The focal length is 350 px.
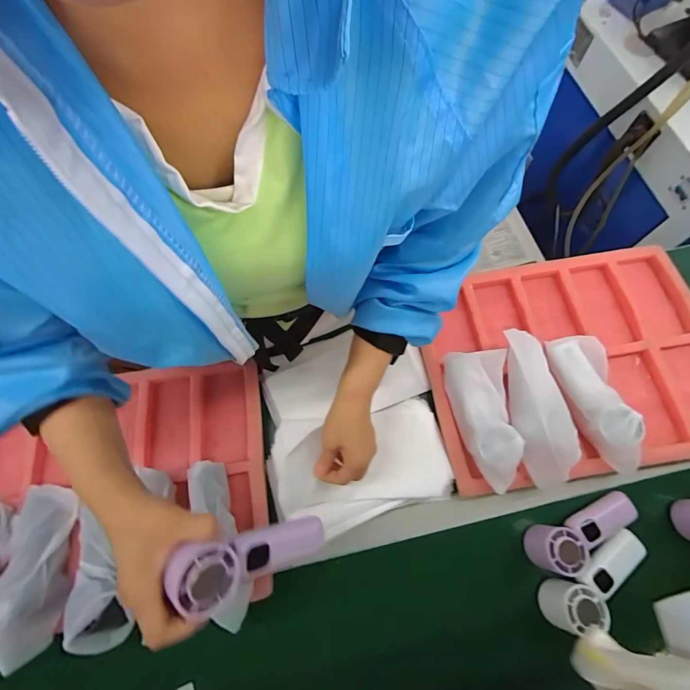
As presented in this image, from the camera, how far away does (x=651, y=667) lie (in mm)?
122

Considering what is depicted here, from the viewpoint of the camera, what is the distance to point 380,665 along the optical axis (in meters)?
0.539

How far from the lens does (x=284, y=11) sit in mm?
135

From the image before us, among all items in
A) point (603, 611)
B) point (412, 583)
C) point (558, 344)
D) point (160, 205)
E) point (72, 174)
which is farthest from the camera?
point (412, 583)

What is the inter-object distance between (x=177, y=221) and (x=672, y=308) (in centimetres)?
72.1

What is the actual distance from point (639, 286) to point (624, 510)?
1.152 ft

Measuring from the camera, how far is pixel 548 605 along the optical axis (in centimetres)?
45.1

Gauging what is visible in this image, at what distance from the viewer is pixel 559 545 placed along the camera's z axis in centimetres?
43.8

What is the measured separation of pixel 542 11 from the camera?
150 mm

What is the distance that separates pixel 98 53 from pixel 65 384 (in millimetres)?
278

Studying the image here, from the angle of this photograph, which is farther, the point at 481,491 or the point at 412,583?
the point at 412,583

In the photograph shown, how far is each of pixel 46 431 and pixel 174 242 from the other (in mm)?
255

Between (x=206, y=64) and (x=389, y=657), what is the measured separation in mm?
732

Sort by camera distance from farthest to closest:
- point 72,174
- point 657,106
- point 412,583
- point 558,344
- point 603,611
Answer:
point 657,106 → point 412,583 → point 558,344 → point 603,611 → point 72,174

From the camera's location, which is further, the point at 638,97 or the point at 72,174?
the point at 638,97

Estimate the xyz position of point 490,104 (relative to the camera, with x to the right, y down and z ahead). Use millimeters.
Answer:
(72, -120, 176)

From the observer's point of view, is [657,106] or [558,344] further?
[657,106]

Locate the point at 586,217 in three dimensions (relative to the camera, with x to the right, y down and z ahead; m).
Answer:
(0.639, -0.336, 0.934)

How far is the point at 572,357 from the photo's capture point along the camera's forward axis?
1.661ft

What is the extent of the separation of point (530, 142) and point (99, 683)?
2.478 ft

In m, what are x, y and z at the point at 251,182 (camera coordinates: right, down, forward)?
(-0.058, -0.100, 0.218)

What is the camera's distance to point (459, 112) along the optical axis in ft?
0.587

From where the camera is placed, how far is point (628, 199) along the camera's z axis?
81.9 centimetres
